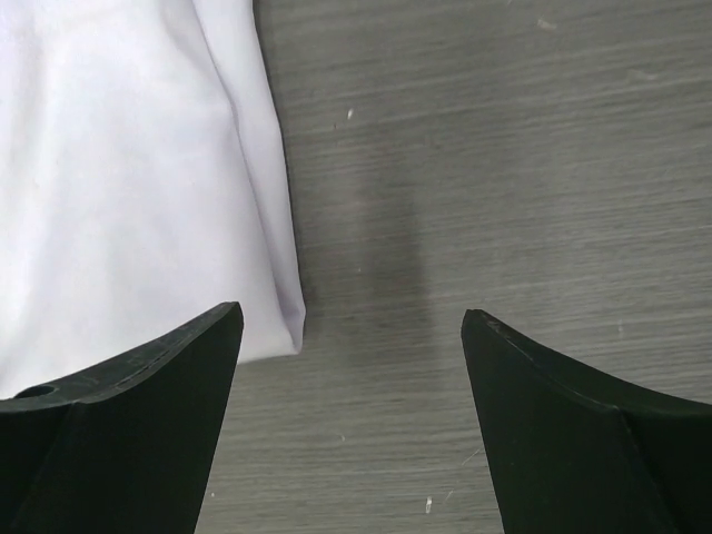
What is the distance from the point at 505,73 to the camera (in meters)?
0.195

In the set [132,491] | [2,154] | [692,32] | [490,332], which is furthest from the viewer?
[2,154]

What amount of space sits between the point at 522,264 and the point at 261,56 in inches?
6.12

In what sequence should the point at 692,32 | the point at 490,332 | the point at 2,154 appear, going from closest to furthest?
the point at 490,332, the point at 692,32, the point at 2,154

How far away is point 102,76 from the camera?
19.6 centimetres

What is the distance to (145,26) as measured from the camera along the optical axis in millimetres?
192

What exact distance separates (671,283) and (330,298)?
15.8 cm

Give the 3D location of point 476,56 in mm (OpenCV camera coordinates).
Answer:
(54, -95, 196)

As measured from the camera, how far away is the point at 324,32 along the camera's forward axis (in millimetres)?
200

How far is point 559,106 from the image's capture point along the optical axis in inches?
7.67

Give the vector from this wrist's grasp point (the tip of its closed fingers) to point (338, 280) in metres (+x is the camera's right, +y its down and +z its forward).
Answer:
(-0.006, -0.011, 0.060)

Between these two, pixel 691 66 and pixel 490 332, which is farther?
pixel 691 66

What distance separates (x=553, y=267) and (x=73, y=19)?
9.56 inches

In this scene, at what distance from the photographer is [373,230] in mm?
206

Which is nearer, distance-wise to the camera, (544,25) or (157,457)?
(157,457)

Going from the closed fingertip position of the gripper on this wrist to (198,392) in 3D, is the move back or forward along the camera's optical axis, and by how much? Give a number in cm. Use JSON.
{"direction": "back", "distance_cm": 3.7}

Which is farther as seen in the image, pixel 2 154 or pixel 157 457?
pixel 2 154

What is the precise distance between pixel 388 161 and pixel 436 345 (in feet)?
0.294

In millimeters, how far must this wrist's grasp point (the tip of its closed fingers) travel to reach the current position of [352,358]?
68

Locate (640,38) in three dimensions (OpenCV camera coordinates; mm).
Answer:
(124, -100, 190)

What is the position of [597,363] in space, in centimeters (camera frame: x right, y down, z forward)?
(11.3, 4.6, 20.3)

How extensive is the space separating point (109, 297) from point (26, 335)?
0.049m

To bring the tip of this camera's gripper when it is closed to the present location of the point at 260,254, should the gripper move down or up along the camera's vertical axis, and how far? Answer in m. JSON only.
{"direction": "up", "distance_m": 0.024}

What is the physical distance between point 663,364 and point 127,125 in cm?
27.3

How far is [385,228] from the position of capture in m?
0.206

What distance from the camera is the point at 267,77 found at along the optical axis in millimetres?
203

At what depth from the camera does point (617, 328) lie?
7.93 inches
